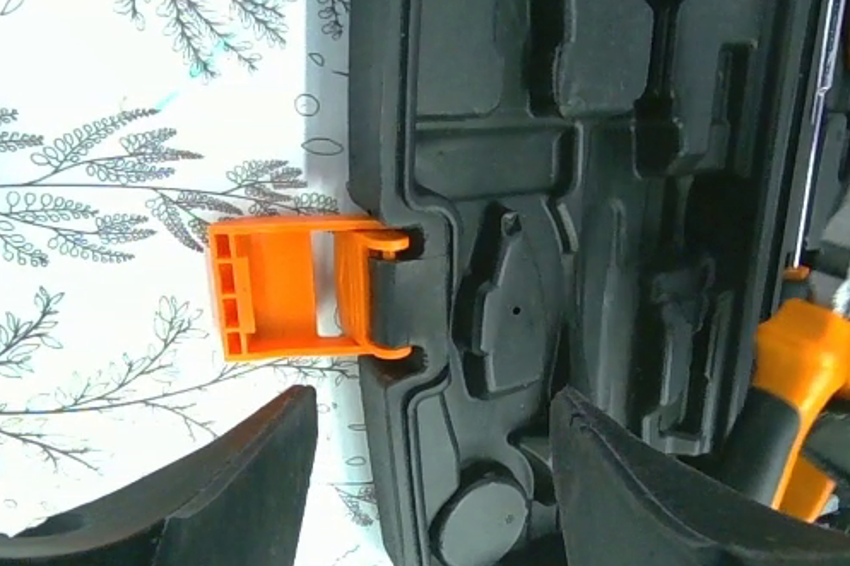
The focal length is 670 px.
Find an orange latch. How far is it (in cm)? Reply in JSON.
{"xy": [262, 255], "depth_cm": 17.0}
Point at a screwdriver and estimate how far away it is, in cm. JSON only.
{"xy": [821, 344], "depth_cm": 15.8}
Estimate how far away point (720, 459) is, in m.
0.177
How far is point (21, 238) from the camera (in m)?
0.148
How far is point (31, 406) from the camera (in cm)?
15.9
